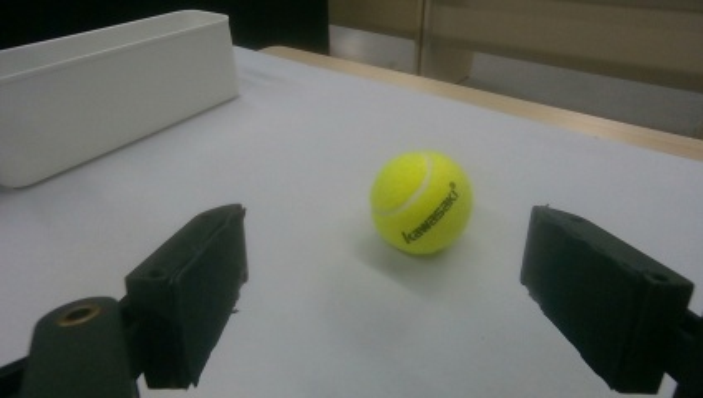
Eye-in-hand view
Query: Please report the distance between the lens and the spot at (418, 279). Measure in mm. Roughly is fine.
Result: 233
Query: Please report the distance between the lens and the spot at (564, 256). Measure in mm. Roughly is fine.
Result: 82
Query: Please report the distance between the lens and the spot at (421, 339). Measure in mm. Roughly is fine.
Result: 201
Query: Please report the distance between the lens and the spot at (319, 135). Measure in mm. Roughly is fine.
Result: 391
